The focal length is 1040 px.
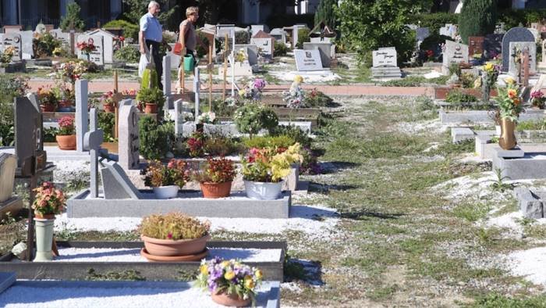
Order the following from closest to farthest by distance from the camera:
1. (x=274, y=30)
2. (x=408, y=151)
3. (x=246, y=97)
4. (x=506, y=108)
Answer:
(x=506, y=108) < (x=408, y=151) < (x=246, y=97) < (x=274, y=30)

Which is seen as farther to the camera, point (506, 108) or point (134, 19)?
point (134, 19)

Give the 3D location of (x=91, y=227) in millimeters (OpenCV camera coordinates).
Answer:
(-2010, 817, 11508)

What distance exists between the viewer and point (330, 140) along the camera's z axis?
1878cm

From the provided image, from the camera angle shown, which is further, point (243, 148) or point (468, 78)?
point (468, 78)

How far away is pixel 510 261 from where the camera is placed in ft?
33.0

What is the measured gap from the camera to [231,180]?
12141 millimetres

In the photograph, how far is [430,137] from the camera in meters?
18.9

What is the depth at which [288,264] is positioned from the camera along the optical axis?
9539 mm

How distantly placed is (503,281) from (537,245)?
4.12 feet

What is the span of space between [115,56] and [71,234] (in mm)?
24477

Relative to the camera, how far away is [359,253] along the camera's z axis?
10477 mm

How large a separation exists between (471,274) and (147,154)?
6.03m

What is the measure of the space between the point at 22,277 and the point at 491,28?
30487mm

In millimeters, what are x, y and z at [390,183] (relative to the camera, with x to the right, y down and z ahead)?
(1659, 413, 14672)

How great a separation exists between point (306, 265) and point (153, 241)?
1.55 meters

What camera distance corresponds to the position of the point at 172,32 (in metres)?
45.0

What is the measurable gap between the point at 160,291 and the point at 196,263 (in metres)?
0.82

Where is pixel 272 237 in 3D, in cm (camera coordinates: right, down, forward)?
(0, 89, 1109)

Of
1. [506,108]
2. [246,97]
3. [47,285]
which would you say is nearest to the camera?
[47,285]

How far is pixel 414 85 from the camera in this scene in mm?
28391

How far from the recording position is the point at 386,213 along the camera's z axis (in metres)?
12.5
